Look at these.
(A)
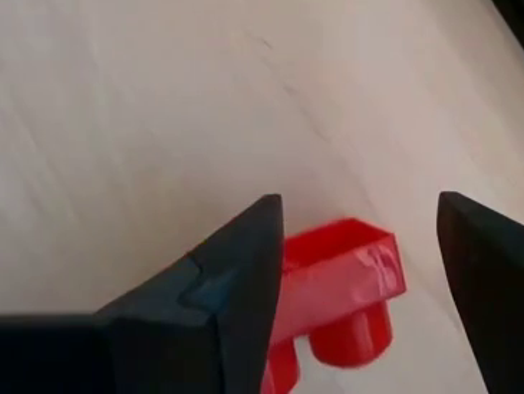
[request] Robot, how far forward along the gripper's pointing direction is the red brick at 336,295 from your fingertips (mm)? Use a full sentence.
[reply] The approach depth from the fingertips to the red brick at 336,295 is about 12mm.
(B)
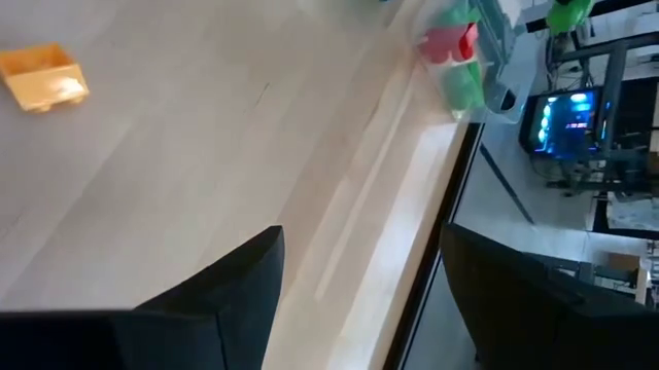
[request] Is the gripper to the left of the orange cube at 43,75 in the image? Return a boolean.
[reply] False
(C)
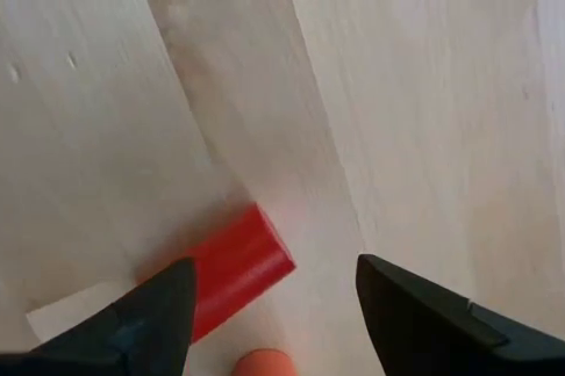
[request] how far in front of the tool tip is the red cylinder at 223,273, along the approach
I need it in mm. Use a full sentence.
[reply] For the fingertips to be even with the red cylinder at 223,273, the arm must advance 20mm.
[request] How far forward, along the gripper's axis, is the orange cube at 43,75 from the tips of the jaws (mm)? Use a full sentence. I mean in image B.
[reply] Projected onto the approach axis, the distance from the fingertips to the orange cube at 43,75 comes to 86mm.
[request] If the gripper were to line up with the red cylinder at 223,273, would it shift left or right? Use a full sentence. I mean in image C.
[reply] The lateral correction needed for the red cylinder at 223,273 is to the left.
